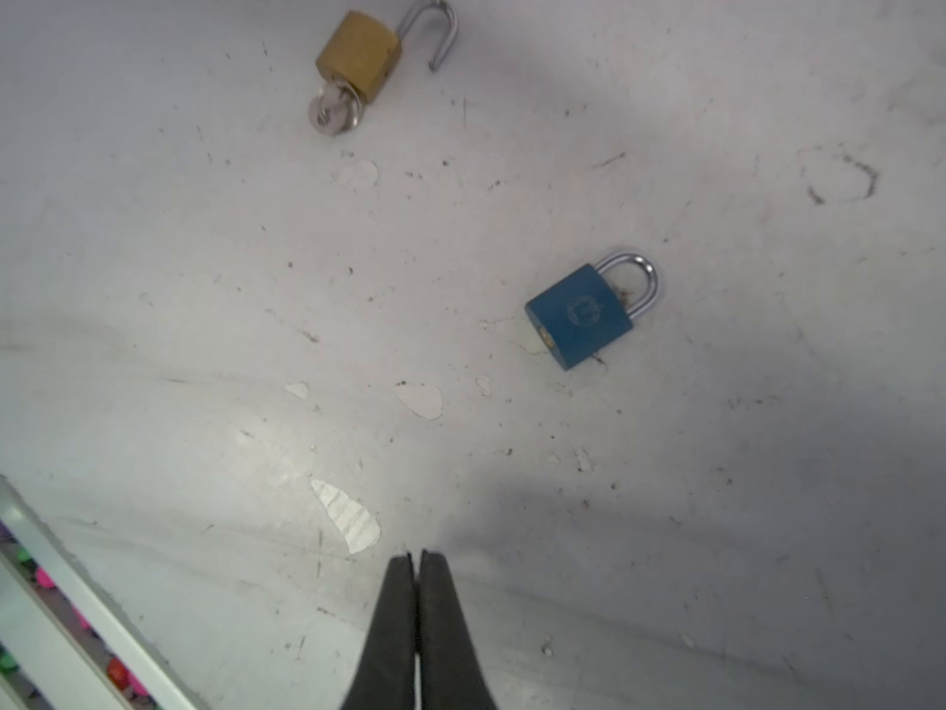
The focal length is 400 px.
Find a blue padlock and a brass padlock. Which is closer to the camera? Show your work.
Blue padlock: at (577, 314), depth ~ 12.8 cm
Brass padlock: at (358, 58), depth ~ 15.0 cm
Depths: 12.8 < 15.0
Closer to the camera: blue padlock
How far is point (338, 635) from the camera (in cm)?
13.6
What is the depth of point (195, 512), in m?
0.148
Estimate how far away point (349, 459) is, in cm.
14.3
